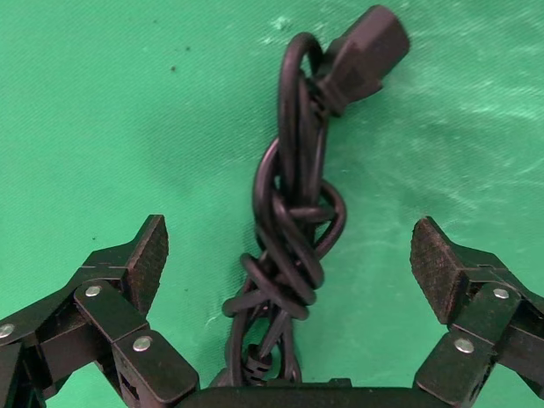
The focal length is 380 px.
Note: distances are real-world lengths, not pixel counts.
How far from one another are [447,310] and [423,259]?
2.5cm

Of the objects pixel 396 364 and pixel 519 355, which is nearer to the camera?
pixel 519 355

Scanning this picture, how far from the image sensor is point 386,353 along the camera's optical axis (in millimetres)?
202

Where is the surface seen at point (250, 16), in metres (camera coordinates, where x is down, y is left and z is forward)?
(-0.081, 0.010, 0.164)

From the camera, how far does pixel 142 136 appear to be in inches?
7.27

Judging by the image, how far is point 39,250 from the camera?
209mm

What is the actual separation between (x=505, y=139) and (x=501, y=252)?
54 millimetres

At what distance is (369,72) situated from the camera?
14.4 centimetres

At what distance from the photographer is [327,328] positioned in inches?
7.93

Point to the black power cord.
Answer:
(293, 230)

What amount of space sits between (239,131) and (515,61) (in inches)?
4.72

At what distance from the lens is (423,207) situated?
0.179 meters

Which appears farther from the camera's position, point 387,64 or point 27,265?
point 27,265

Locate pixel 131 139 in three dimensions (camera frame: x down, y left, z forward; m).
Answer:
(-0.032, 0.069, 0.186)

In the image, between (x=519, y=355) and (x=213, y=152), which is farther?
(x=213, y=152)

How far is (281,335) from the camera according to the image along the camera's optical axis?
188mm

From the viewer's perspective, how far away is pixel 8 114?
18.9 cm

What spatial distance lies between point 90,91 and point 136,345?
0.458 ft
